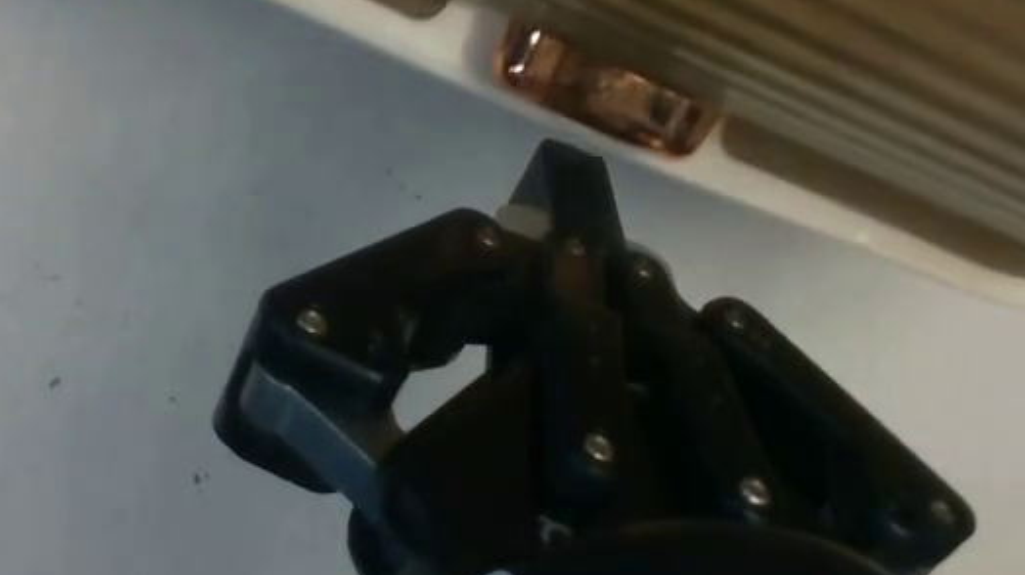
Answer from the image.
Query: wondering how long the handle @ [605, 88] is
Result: 4.7 cm.
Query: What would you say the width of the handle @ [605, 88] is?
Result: 1.2 cm.
